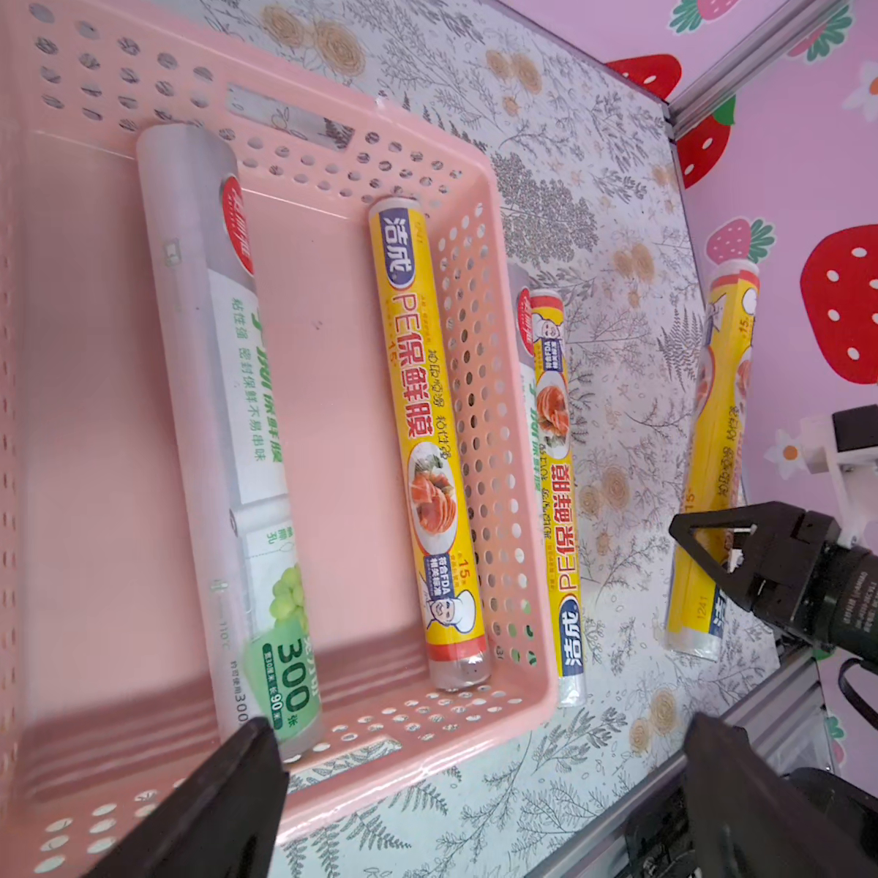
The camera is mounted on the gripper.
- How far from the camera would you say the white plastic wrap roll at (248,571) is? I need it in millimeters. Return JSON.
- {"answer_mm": 237}
